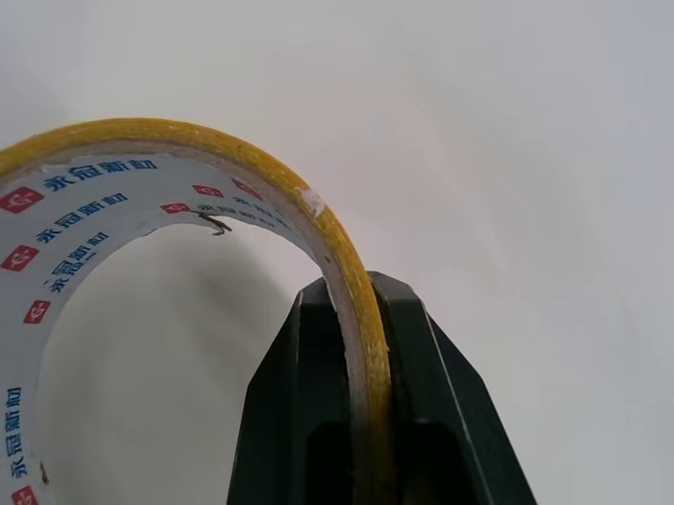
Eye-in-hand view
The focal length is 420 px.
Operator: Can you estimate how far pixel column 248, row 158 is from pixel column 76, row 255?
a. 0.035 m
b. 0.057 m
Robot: b
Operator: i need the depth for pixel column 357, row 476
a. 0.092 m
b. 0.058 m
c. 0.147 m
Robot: b
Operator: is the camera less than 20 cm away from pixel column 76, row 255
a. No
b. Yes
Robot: b
